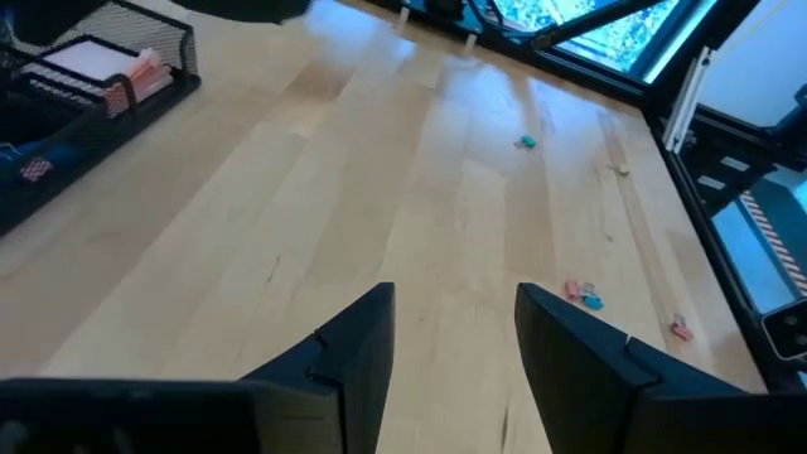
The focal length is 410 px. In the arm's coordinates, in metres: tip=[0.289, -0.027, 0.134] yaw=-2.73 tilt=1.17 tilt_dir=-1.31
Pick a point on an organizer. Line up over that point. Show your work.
Organizer: at (73, 98)
Where the gripper would land: below the image
Error right in the image ≈ -0.209 m
Error up in the image ≈ 0.189 m
Image right, in the arm's axes = (cos(yaw), sin(yaw)) = (cos(-2.73), sin(-2.73)) = (-0.916, -0.400)
Image up, in the arm's axes = (-sin(yaw), cos(yaw)) = (0.400, -0.916)
Move = error right × image right + error up × image up = -0.209 × (-0.916, -0.400) + 0.189 × (0.400, -0.916) = (0.267, -0.090) m
New position = tip + move = (0.289, -0.027) + (0.267, -0.090) = (0.556, -0.117) m
Distance to move = √(0.267² + (-0.090)²) = 0.282 m
Lined up before moving (within 0.02 m)? 0.282 ≥ 0.02, so no
